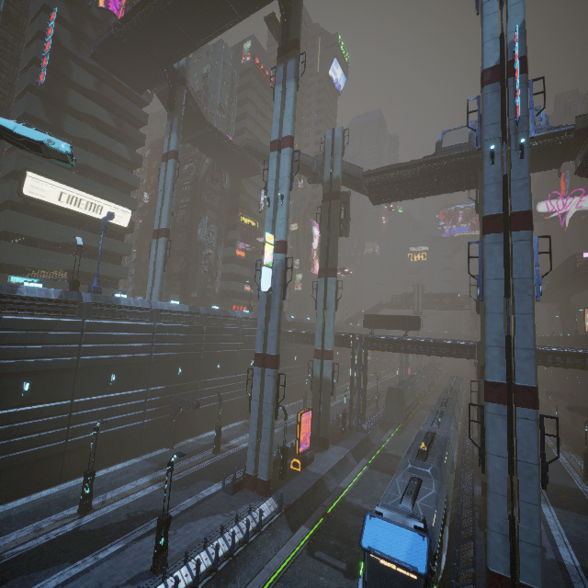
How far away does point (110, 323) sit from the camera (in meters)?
24.3

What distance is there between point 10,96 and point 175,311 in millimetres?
29875

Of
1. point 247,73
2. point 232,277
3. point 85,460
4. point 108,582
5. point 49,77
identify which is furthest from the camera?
point 247,73

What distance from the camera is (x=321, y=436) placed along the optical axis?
30.8 metres

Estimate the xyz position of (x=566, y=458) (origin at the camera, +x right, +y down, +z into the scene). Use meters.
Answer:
(29.77, 18.02, 32.12)

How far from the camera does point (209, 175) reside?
47969 millimetres

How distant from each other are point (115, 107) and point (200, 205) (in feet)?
52.2

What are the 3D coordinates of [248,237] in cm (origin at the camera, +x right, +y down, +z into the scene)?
(-839, -1042, 5422)

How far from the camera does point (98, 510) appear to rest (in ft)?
61.8

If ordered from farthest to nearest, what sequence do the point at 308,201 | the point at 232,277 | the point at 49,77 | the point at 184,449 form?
the point at 308,201, the point at 232,277, the point at 49,77, the point at 184,449

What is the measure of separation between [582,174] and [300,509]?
36.4 m

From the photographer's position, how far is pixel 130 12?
28797mm

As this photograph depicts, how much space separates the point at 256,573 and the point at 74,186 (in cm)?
3787

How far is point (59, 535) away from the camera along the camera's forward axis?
54.1 ft

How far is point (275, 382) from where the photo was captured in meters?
22.3

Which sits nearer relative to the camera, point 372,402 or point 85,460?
point 85,460

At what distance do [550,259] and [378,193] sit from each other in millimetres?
21613

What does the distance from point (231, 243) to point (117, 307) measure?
29.2m

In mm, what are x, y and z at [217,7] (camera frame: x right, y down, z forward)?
(-7086, -26435, 27156)

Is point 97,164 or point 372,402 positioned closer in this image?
point 97,164

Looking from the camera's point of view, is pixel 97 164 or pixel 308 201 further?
pixel 308 201

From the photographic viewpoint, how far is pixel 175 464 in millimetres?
25438

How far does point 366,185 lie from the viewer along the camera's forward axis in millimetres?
33906
